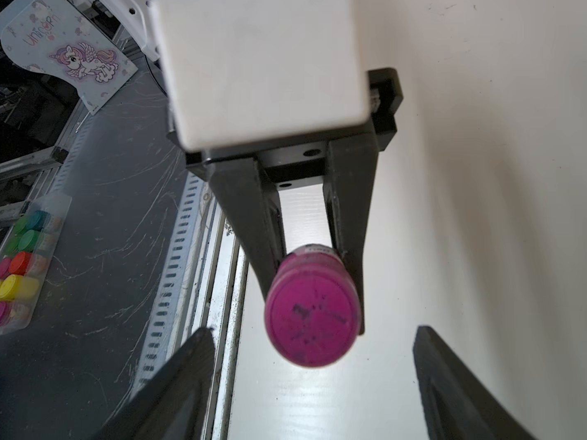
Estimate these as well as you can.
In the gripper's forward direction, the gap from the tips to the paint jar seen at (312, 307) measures 7 mm.
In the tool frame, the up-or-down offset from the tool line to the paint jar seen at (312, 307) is 10 mm up.
